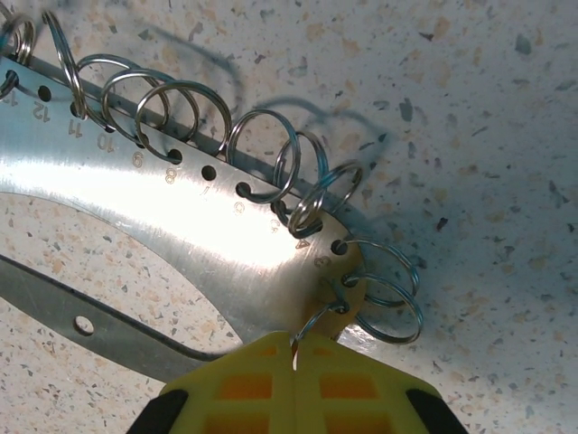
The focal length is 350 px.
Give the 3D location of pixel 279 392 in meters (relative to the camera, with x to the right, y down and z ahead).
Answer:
(-0.002, 0.030, 0.062)

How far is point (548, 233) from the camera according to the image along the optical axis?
8.4 centimetres

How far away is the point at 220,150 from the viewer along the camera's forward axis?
9.3 centimetres

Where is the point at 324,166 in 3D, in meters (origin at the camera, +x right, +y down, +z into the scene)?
(0.009, -0.014, 0.089)

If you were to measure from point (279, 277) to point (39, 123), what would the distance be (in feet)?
0.263

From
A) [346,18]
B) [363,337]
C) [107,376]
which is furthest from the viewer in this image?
[107,376]

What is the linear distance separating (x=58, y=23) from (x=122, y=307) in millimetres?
83

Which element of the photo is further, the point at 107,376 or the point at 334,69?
the point at 107,376

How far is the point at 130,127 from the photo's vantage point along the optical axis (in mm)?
94

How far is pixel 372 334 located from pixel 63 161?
10.1cm

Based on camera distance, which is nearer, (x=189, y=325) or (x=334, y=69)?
(x=334, y=69)

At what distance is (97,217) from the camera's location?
0.346ft

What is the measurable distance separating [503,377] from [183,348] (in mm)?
96

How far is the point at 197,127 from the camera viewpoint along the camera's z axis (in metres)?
0.092

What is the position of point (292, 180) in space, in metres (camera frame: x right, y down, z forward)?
(0.000, -0.010, 0.090)

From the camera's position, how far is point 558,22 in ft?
0.236

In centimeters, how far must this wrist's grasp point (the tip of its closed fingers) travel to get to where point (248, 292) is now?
2.1

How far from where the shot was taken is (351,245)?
92mm

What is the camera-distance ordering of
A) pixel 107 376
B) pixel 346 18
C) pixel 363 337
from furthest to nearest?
pixel 107 376
pixel 363 337
pixel 346 18

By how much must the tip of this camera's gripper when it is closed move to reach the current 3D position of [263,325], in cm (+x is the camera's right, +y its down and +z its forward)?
(-0.9, -0.4, 1.1)

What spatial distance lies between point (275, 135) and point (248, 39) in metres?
0.023

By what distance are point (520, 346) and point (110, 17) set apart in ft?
0.449

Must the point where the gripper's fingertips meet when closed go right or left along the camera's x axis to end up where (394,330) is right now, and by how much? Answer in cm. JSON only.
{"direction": "right", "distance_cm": 2.8}

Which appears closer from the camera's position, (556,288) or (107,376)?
(556,288)

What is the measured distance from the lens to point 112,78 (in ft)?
0.298

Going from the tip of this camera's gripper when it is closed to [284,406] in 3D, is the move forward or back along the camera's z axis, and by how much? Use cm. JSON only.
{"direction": "back", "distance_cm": 3.5}

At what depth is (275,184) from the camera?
0.092 metres
